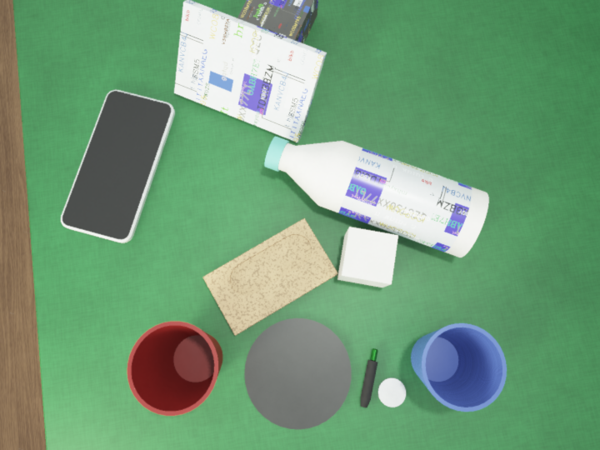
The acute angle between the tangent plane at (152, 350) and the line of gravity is 7°.
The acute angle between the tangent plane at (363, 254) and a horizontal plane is 0°.
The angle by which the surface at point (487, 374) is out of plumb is 8°.
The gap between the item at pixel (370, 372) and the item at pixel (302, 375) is 0.4 inches.
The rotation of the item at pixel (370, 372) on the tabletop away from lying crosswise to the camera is 77°.
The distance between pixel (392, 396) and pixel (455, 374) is 2.4 inches.
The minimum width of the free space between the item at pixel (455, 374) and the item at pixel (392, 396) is 0.6 inches.
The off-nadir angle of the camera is 11°.
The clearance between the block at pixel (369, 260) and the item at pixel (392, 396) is 3.2 inches.
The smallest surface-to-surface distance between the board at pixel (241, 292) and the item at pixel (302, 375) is 0.4 inches.
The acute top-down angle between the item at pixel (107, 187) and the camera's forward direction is 13°.
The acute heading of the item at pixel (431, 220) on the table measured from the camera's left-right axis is 21°.
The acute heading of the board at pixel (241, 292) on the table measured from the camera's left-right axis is 31°.
